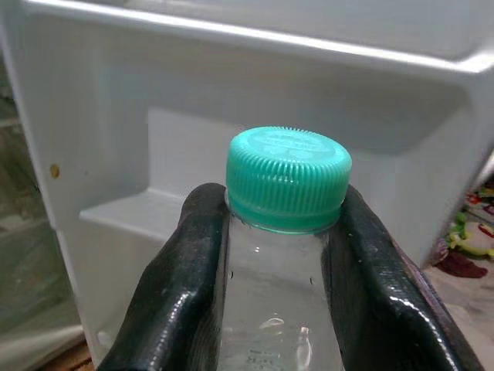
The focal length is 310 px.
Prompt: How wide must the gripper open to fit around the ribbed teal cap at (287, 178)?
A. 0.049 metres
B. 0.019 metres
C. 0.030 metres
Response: C

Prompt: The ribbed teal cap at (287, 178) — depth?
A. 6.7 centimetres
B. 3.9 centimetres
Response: A

